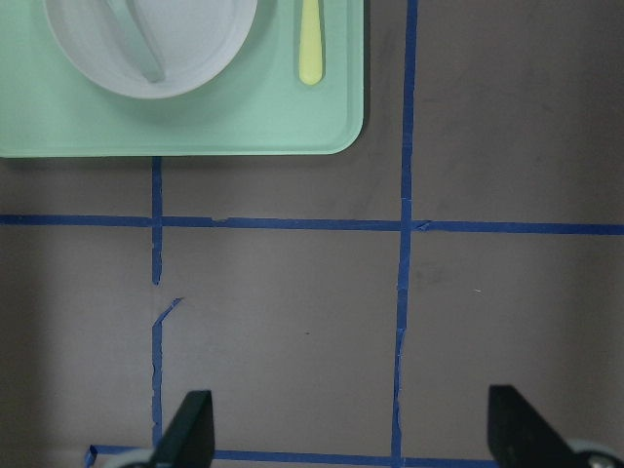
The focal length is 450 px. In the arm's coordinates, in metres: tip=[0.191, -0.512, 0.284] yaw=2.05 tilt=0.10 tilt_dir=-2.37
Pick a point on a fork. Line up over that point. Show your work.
Fork: at (310, 44)
Going straight down, the gripper lands at: (337, 291)
Gap right in the picture ≈ -0.020 m
Gap up in the picture ≈ 0.236 m
Picture right, in the arm's axes = (cos(yaw), sin(yaw)) = (cos(2.05), sin(2.05)) = (-0.461, 0.887)
Picture up, in the arm's axes = (-sin(yaw), cos(yaw)) = (-0.887, -0.461)
Move = gap right · picture right + gap up · picture up = -0.020 · (-0.461, 0.887) + 0.236 · (-0.887, -0.461) = (-0.200, -0.127) m
New position = tip + move = (0.191, -0.512) + (-0.200, -0.127) = (-0.009, -0.639) m
Length of the move = √((-0.200)² + (-0.127)²) = 0.237 m
Already lined up (within 0.02 m)? 0.237 ≥ 0.02, so no
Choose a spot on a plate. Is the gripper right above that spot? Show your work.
Plate: at (196, 50)
Going straight down, the gripper lands at: (337, 291)
Gap right in the picture ≈ -0.130 m
Gap up in the picture ≈ 0.236 m
Picture right, in the arm's axes = (cos(yaw), sin(yaw)) = (cos(2.05), sin(2.05)) = (-0.461, 0.887)
Picture up, in the arm's axes = (-sin(yaw), cos(yaw)) = (-0.887, -0.461)
Move = gap right · picture right + gap up · picture up = -0.130 · (-0.461, 0.887) + 0.236 · (-0.887, -0.461) = (-0.149, -0.224) m
New position = tip + move = (0.191, -0.512) + (-0.149, -0.224) = (0.042, -0.736) m
Length of the move = √((-0.149)² + (-0.224)²) = 0.269 m
Lined up (within 0.02 m)? 0.269 ≥ 0.02, so no
